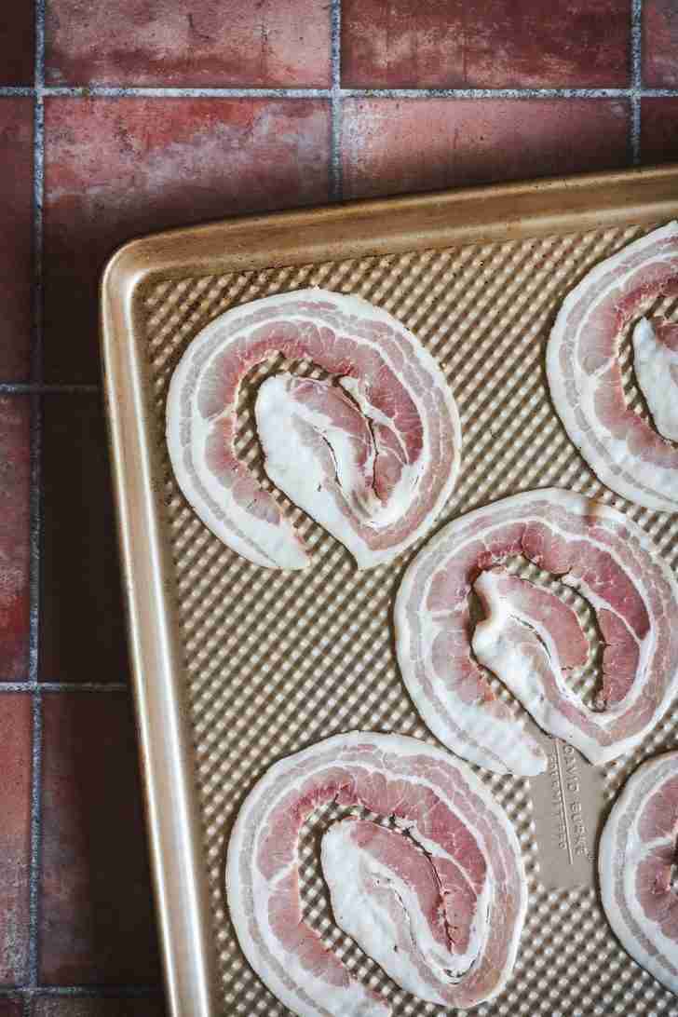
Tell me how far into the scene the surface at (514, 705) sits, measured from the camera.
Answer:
I'd estimate 0.472 m.
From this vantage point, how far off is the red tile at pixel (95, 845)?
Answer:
The depth is 0.490 m.
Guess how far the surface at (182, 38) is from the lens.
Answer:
It's 0.482 m away.
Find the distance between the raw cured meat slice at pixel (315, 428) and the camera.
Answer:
It's roughly 0.470 m from the lens.
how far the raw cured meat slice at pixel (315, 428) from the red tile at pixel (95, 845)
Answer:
My estimate is 0.168 m.
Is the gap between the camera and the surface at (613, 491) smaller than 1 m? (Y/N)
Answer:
Y
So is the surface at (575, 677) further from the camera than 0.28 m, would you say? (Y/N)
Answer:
Y
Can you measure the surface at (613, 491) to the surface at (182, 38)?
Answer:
Around 0.218 m, point to point.
